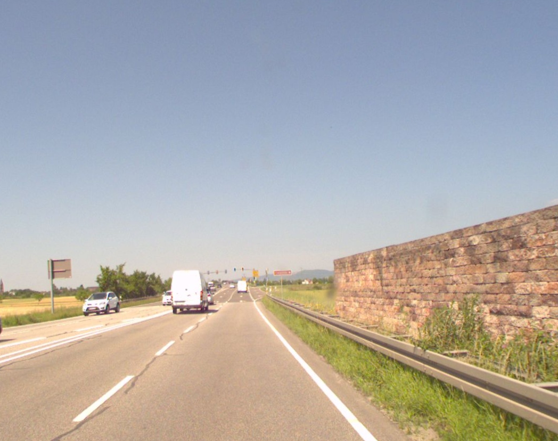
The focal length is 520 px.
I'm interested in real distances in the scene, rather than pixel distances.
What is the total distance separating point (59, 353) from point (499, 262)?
991 centimetres

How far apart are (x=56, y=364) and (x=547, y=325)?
8.86m

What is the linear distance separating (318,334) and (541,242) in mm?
7384

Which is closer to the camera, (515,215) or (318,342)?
(515,215)

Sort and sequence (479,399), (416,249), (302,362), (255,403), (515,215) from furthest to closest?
(416,249)
(302,362)
(515,215)
(255,403)
(479,399)

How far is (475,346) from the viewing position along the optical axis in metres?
6.34

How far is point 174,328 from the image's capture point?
19562 mm

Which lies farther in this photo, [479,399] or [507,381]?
[479,399]

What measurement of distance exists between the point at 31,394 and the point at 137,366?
2850mm

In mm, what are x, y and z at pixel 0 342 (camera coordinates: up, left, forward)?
(-3848, 8963, 15471)

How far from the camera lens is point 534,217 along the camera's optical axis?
23.5 feet

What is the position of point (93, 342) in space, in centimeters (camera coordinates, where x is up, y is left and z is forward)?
(-356, 552, 1456)

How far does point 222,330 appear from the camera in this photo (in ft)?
59.4

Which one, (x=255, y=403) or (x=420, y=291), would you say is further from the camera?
(x=420, y=291)

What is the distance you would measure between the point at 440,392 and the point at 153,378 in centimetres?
484

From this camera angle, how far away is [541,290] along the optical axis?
6970 mm

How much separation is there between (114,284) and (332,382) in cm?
6757

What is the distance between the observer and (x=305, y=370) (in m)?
9.14

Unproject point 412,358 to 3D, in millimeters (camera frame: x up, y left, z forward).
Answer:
(-1781, -1702, 6733)

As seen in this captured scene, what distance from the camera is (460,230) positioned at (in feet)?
29.4

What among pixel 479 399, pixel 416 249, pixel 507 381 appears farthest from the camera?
pixel 416 249

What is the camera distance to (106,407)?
6289mm

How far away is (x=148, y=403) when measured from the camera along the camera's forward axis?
6.56 metres
